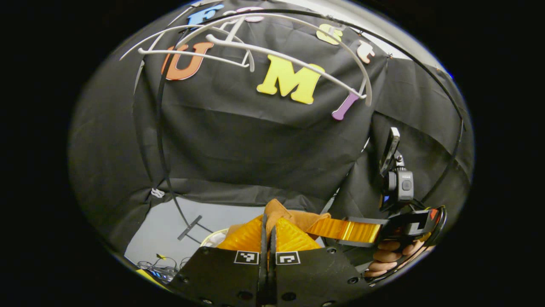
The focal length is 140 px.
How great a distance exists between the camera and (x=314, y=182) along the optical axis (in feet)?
3.13

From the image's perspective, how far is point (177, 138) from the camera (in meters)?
0.64

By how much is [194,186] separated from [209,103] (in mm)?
692

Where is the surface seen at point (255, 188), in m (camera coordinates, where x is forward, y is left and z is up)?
(0.963, 0.127, -0.277)

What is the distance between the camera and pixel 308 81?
57.5 cm

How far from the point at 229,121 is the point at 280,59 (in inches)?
17.69

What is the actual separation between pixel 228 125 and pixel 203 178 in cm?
47.9

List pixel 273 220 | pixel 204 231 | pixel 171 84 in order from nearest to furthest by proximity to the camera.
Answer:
1. pixel 273 220
2. pixel 171 84
3. pixel 204 231

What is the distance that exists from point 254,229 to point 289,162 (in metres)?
0.75

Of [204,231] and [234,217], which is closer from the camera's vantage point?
[204,231]

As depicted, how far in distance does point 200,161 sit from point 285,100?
25.12 inches

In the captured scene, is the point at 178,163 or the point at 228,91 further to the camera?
the point at 178,163

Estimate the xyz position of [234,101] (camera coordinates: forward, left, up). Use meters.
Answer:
(0.595, 0.184, 0.296)

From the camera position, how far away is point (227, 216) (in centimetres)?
87.7

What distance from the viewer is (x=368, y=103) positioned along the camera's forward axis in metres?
0.21

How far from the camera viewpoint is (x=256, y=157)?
78.6 cm

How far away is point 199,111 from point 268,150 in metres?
0.45

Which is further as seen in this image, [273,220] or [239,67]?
[239,67]

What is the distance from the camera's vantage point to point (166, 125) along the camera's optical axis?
1.903ft

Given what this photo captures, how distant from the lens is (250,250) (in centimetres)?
6.8

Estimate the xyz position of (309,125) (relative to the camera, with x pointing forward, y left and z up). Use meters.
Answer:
(0.714, -0.208, 0.186)

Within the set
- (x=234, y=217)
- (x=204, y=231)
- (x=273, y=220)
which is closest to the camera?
(x=273, y=220)

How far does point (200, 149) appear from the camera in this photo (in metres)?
0.70
